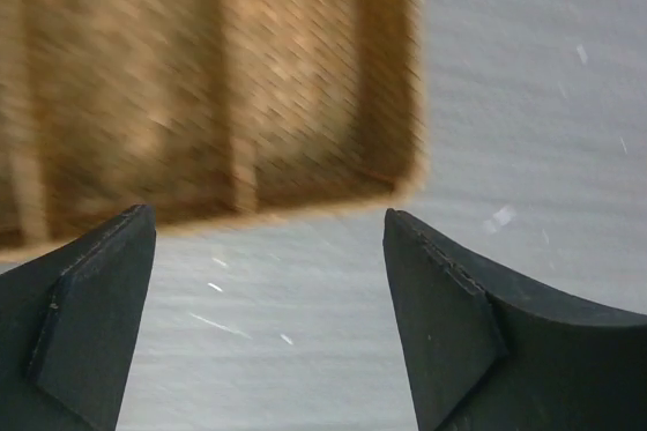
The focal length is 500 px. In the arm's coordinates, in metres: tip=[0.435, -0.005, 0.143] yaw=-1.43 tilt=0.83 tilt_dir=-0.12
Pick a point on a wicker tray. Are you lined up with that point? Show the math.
Wicker tray: at (90, 45)
Where the gripper would land, going straight down: (205, 173)
Gap right in the image ≈ -0.056 m
Gap up in the image ≈ 0.065 m
Image right, in the arm's axes = (cos(yaw), sin(yaw)) = (cos(-1.43), sin(-1.43)) = (0.140, -0.990)
Image up, in the arm's axes = (-sin(yaw), cos(yaw)) = (0.990, 0.140)
Move = gap right · image right + gap up · image up = -0.056 · (0.140, -0.990) + 0.065 · (0.990, 0.140) = (0.057, 0.065) m
Target = tip + move = (0.435, -0.005) + (0.057, 0.065) = (0.492, 0.060) m
Distance to move = √(0.057² + 0.065²) = 0.086 m
Lined up (within 0.02 m)? 0.086 ≥ 0.02, so no
